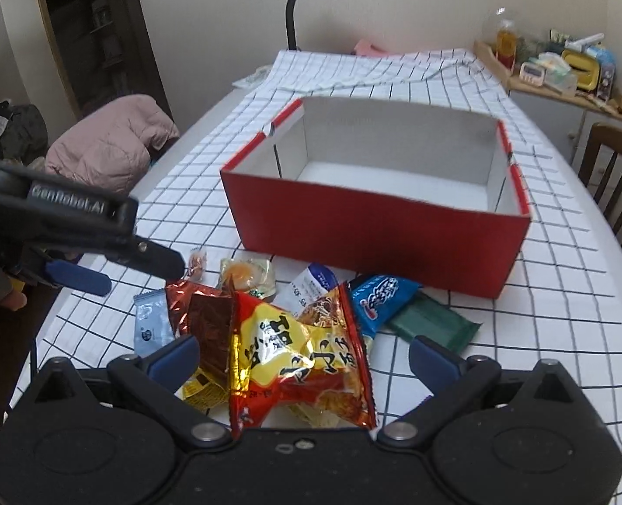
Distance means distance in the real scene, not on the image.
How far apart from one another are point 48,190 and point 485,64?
3.746 feet

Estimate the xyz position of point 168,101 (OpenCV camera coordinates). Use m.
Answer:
(-0.641, -0.689, 1.261)

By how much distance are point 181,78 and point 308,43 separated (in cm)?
56.0

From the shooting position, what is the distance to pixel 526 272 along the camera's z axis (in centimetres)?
30.7

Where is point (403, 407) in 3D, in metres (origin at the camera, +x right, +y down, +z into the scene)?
(0.075, 0.123, 0.231)

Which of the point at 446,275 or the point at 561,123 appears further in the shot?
the point at 561,123

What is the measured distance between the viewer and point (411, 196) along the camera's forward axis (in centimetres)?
41.8

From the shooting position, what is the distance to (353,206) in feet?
0.87

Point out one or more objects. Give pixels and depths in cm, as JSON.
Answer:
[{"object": "empty red box", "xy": [373, 236], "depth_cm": 28.5}, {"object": "blue packet", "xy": [378, 299], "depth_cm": 26.1}, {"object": "pink jacket", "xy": [112, 144], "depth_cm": 91.0}, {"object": "jelly cup", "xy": [247, 277], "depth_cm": 30.3}, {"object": "green packet", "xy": [434, 320], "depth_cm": 27.1}]

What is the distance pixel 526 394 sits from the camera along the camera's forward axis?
0.06 m

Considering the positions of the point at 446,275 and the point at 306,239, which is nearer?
the point at 446,275

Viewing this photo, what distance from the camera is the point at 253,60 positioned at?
109.3 cm

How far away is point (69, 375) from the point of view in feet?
0.21

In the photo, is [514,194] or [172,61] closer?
[514,194]

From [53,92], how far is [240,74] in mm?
1441

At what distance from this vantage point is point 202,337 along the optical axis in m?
0.21

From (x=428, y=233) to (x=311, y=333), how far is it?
139 mm

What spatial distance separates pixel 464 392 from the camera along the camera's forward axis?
0.226 ft
